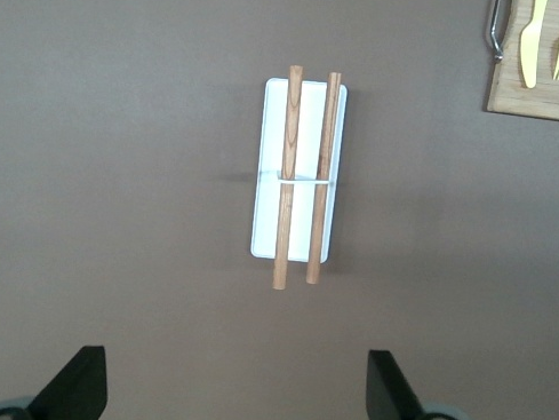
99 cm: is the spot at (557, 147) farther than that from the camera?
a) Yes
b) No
b) No
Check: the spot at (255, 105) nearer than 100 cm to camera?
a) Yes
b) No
a) Yes
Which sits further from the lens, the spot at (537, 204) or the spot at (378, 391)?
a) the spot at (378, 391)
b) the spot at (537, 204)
b) the spot at (537, 204)
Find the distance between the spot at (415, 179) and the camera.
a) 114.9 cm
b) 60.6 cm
b) 60.6 cm
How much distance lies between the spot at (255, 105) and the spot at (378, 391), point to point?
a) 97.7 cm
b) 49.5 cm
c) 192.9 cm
b) 49.5 cm
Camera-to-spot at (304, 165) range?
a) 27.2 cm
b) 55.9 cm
b) 55.9 cm
